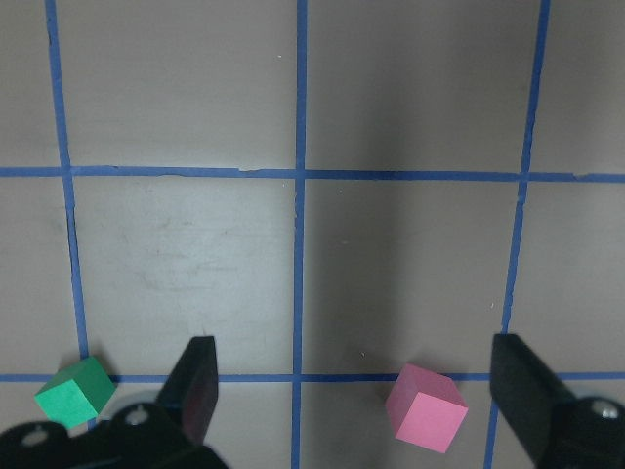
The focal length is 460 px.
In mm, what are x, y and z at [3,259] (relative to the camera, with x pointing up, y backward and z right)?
(-28, -478, -333)

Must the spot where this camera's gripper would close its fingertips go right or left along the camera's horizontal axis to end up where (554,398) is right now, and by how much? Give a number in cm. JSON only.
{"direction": "right", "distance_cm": 4.3}

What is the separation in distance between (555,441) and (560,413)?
2.8 cm

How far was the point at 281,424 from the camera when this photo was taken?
539mm

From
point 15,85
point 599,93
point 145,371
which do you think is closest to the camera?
point 15,85

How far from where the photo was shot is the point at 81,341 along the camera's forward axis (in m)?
0.504

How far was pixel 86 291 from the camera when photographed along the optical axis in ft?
1.610

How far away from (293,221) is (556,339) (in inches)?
13.22

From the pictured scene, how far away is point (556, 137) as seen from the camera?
0.477 meters

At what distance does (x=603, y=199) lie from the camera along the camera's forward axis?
1.624 ft

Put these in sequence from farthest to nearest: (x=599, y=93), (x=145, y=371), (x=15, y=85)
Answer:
(x=145, y=371), (x=599, y=93), (x=15, y=85)

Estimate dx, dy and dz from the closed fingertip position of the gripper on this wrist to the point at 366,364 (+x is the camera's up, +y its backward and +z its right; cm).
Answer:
(-11.3, -36.7, 4.2)

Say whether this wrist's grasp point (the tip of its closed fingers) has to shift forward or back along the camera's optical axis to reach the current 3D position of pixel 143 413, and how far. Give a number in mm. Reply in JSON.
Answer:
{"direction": "back", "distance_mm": 60}

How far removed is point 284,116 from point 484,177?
0.219 meters

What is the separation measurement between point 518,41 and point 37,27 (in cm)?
46.4

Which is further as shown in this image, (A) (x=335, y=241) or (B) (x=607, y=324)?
(B) (x=607, y=324)

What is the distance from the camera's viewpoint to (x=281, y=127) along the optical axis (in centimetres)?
46.1

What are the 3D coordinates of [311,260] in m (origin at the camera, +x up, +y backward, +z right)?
(-0.029, -0.494, -0.010)

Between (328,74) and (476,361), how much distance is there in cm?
36.0

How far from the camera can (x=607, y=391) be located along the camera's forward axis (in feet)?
1.809

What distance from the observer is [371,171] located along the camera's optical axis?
1.559 feet

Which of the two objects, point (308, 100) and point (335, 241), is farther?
point (335, 241)

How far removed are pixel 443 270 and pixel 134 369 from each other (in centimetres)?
36.4

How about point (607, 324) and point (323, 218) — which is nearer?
point (323, 218)

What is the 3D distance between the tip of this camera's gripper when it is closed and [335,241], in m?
0.333

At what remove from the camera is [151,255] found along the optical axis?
48.5 cm

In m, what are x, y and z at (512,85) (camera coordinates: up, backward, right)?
(0.149, -0.462, 0.194)
